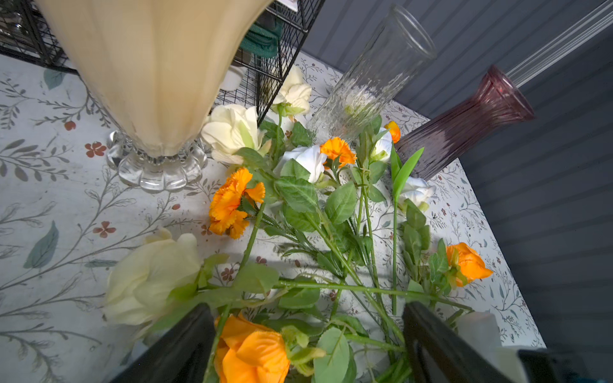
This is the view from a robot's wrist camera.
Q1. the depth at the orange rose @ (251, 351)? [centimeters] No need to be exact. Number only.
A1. 15

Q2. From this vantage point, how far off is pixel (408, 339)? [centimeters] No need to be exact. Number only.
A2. 9

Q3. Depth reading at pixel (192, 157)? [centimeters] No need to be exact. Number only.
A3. 23

